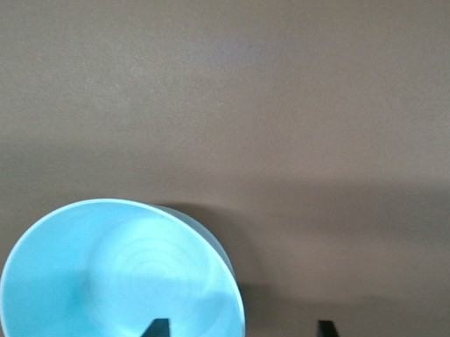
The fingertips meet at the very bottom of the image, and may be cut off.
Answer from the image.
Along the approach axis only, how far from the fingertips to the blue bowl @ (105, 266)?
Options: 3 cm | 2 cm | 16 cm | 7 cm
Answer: 3 cm
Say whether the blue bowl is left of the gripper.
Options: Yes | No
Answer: Yes
